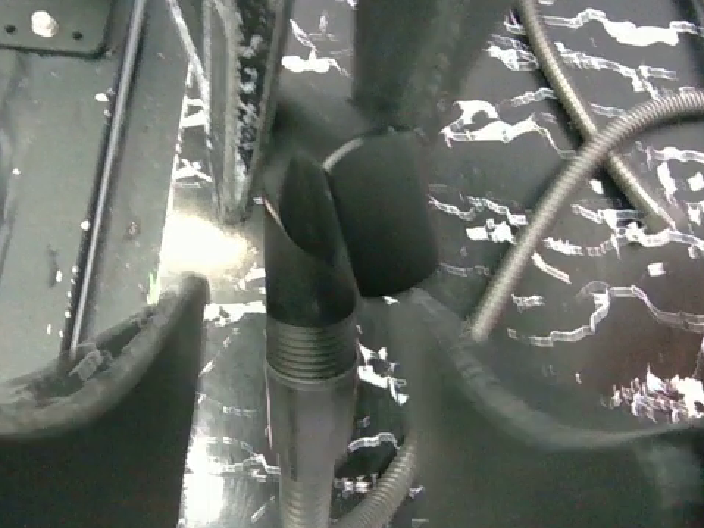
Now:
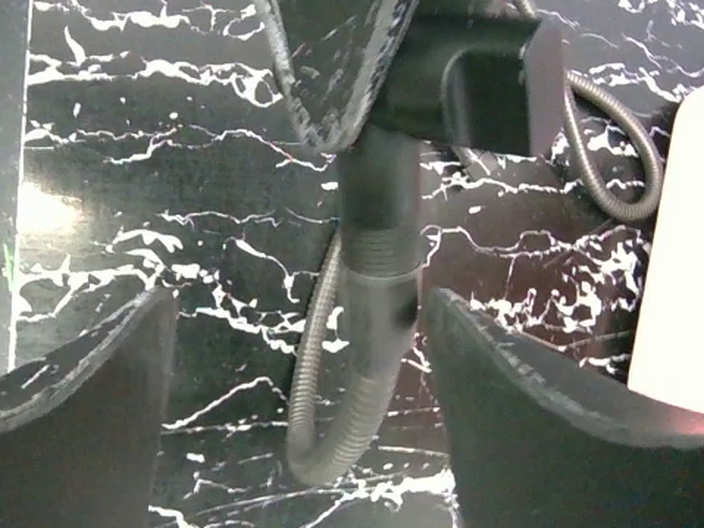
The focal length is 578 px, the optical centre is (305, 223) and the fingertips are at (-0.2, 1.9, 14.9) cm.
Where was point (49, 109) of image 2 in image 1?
[199, 149]
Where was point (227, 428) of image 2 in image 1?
[343, 483]
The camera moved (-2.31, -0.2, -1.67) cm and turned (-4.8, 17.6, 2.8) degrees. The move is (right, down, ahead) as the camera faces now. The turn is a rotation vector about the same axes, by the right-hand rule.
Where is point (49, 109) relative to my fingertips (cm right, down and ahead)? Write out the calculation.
In image 1: (199, 149)
Lens distortion: small
Without the rotation = (199, 149) rotated by (4.8, -17.6, -2.8) degrees = (-11, 98)
Shift in x = -11 - 49 = -60 px
Pixels from centre = -11 - 305 = -316 px
Depth = (focal length × move right - pixels from centre × move ahead) / shift = (578 × (-2.31) - (-316) × (-1.67)) / (-60) = (-1335.18 - 527.72) / (-60) = -1862.9 / (-60) = 31.0 cm
Right of the camera ≈ -13.9 cm
Down from the camera ≈ -6.2 cm
Offset = (right, down, depth) - fingertips = (-13.9, -6.2, 31.0) - (-0.2, 1.9, 14.9) = (-13.7, -8.1, 16.1) cm
Between the fingers? no
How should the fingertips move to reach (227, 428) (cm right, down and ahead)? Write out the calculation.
In image 1: (343, 483)
Lens distortion: small
Without the rotation = (343, 483) rotated by (4.8, -17.6, -2.8) degrees = (176, 434)
Shift in x = 176 - 227 = -51 px
Pixels from centre = 176 - 305 = -129 px
Depth = (focal length × move right - pixels from centre × move ahead) / shift = (578 × (-2.31) - (-129) × (-1.67)) / (-51) = (-1335.18 - 215.43) / (-51) = -1550.61 / (-51) = 30.4 cm
Right of the camera = (x - centre x) × depth / focal length = (227 - 305) × 30.4 / 578 = -4.1 cm
Down from the camera = (y - centre y) × depth / focal length = (428 - 223) × 30.4 / 578 = 10.8 cm
Offset = (right, down, depth) - fingertips = (-4.1, 10.8, 30.4) - (-0.2, 1.9, 14.9) = (-3.9, 8.9, 15.5) cm
Between the fingers? no
